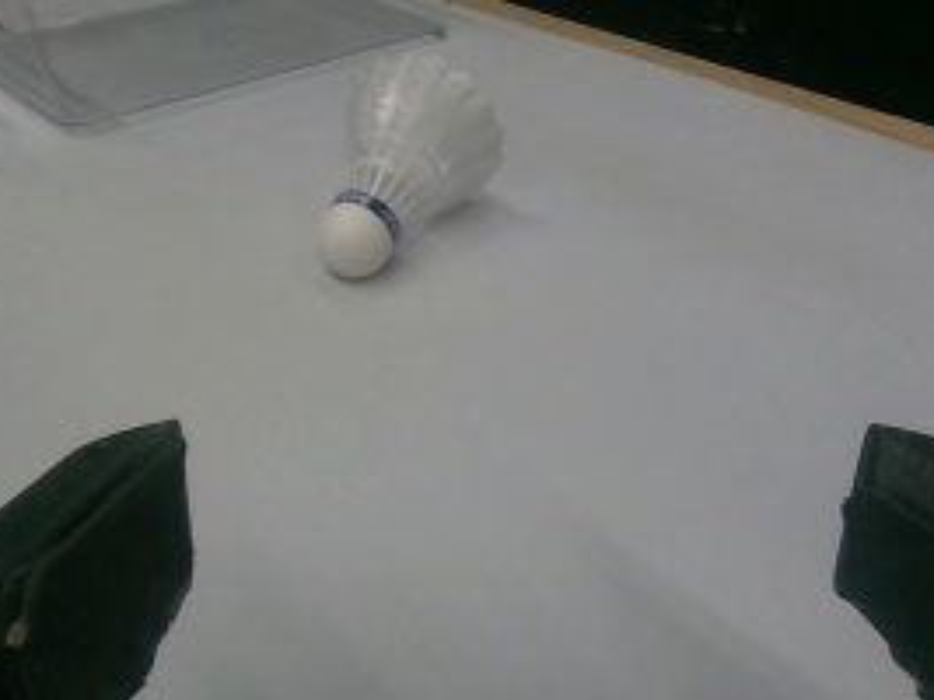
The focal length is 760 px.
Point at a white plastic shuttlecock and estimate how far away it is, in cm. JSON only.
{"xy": [425, 131], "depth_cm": 26.6}
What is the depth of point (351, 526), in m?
0.186
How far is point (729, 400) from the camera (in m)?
0.227
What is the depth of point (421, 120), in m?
0.267
